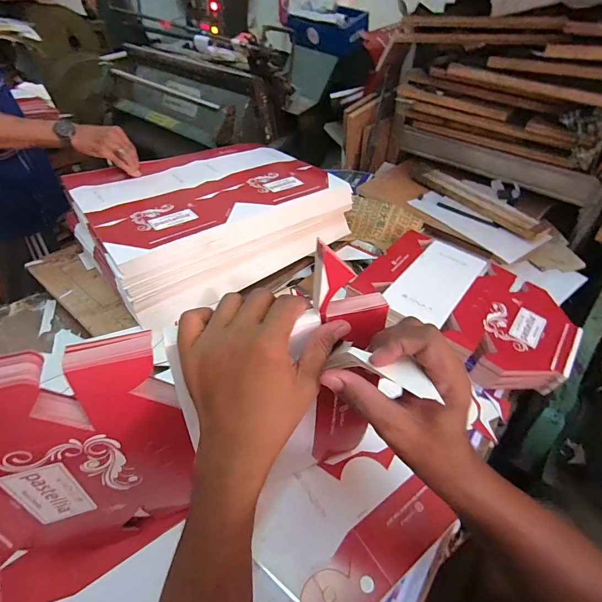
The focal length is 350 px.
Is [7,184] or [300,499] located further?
[7,184]

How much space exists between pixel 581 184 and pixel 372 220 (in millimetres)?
502

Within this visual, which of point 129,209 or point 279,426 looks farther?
point 129,209

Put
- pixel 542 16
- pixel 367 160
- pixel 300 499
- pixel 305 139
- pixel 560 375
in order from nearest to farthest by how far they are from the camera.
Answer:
pixel 300 499 < pixel 560 375 < pixel 542 16 < pixel 367 160 < pixel 305 139

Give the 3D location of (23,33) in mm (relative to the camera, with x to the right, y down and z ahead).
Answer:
(-1392, -1339, 1757)

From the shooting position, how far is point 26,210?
1.004 metres

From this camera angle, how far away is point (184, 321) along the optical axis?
10.29 inches

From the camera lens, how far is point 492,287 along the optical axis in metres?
0.703

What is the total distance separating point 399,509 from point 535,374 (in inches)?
12.83

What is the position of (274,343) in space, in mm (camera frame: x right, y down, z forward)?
(-18, 29, 242)

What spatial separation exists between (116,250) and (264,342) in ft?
1.579

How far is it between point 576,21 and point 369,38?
25.55 inches

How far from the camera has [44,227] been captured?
41.84 inches

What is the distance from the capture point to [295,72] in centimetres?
123.7

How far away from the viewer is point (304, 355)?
27.2 centimetres

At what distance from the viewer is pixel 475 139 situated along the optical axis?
929 mm

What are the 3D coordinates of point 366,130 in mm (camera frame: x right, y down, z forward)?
(192, -502, 1030)

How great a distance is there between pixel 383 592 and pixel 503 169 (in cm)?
97.9

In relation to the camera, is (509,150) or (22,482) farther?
(509,150)

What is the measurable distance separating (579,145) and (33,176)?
1.380 m

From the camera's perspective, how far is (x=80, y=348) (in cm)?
25.1

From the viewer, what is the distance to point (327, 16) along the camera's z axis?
1.139 meters

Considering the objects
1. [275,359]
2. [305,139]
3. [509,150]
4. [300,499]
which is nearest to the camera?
[275,359]
